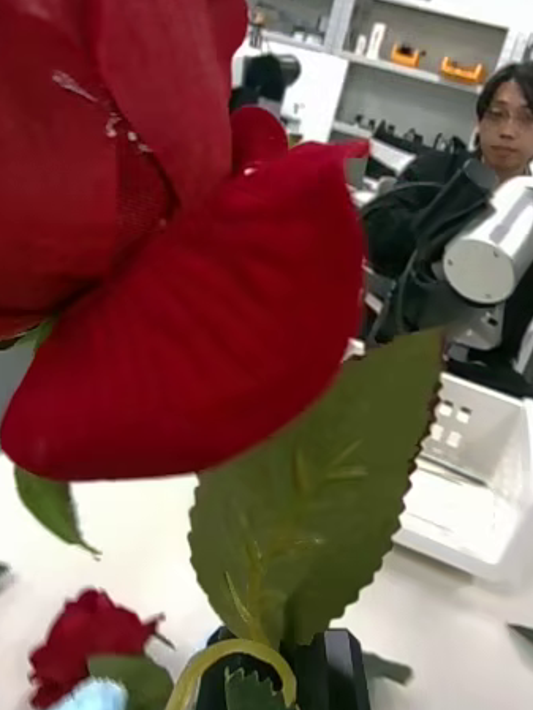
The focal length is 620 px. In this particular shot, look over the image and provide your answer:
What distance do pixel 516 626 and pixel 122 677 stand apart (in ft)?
1.315

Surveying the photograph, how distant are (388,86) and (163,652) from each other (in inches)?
204.59

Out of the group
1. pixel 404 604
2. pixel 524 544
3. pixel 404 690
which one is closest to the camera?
pixel 404 690

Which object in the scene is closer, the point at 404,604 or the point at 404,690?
the point at 404,690

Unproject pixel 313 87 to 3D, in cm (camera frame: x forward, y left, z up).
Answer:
(279.5, -21.7, 122.9)

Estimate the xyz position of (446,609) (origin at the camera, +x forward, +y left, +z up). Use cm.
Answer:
(61.3, -17.8, -25.2)

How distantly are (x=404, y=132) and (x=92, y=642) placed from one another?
5170 millimetres

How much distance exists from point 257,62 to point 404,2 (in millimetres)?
3521

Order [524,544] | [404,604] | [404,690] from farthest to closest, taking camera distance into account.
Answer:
[524,544] > [404,604] > [404,690]

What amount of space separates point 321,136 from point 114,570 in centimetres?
262.9

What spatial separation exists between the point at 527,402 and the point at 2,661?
675 mm

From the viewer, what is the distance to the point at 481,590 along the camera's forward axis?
64.7cm

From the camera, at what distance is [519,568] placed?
2.273ft

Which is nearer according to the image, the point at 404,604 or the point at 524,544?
the point at 404,604

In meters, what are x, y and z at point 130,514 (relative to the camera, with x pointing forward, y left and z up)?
(0.633, 0.136, -0.160)

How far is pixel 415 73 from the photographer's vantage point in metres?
4.831

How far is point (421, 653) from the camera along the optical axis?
1.824ft

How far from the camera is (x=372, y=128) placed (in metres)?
5.082

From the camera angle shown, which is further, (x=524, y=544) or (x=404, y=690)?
(x=524, y=544)

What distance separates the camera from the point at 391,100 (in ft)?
16.347

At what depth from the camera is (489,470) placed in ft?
2.728

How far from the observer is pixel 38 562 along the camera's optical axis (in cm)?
55.4

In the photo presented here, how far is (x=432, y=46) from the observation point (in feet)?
15.806
